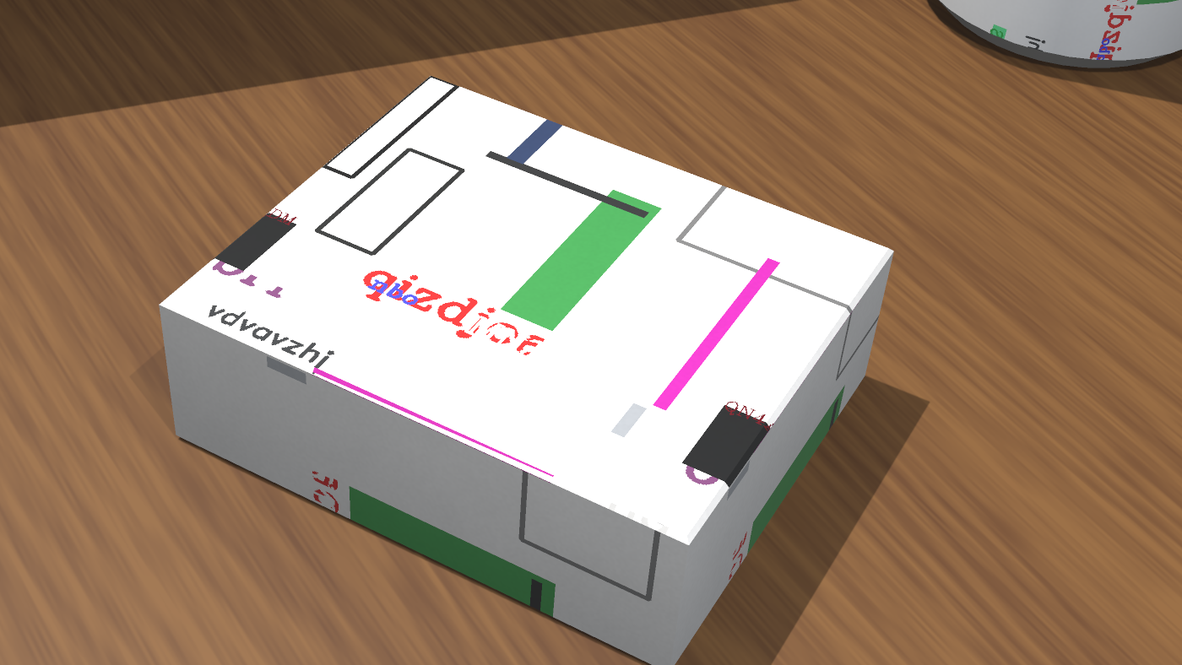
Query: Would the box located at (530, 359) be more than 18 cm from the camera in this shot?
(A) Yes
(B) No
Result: (A)
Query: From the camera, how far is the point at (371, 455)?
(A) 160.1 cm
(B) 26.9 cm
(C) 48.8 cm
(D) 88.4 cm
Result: (B)
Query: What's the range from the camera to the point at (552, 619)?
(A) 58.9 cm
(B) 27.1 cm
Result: (B)
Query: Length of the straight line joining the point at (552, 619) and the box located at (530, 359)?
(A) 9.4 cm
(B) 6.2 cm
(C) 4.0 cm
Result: (C)
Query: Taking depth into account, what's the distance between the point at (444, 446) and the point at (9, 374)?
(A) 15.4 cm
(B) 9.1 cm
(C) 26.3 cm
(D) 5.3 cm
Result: (B)
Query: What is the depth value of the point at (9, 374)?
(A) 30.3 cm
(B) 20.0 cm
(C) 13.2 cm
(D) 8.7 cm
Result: (A)
